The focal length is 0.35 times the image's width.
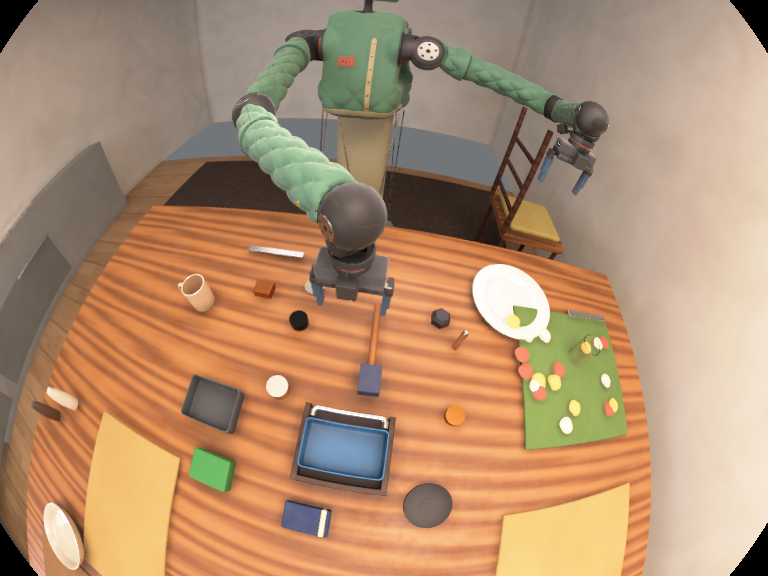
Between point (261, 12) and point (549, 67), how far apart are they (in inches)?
139.19

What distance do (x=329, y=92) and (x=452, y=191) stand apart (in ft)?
5.810

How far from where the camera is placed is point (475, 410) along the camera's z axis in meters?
0.542

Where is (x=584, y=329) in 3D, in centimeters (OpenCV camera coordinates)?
(63.1, 13.1, 68.4)

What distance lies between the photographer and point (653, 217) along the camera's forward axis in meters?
0.806

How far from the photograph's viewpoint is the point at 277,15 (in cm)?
202.5

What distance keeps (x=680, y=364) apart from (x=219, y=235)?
1.813 metres

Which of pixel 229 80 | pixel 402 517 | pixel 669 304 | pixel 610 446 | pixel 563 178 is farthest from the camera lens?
pixel 229 80

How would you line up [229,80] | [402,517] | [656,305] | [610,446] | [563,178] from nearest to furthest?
1. [402,517]
2. [610,446]
3. [656,305]
4. [563,178]
5. [229,80]

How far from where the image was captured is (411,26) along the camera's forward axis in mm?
2171

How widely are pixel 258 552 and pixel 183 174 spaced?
3415 millimetres

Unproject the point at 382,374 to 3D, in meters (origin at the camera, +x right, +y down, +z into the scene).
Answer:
(-0.003, 0.191, 0.578)

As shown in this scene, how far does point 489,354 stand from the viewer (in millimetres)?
629

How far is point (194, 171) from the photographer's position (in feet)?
7.755

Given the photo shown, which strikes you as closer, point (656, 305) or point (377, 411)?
point (377, 411)

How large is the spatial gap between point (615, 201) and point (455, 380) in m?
1.439

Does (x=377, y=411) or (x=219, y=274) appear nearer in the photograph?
(x=377, y=411)

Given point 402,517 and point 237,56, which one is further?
point 237,56

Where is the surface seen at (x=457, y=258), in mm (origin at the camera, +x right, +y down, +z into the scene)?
(226, -91, 811)

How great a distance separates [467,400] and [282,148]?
618 millimetres

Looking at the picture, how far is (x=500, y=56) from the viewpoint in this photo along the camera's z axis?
89.93 inches

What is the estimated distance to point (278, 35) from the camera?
7.466 ft

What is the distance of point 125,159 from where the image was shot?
190.8cm
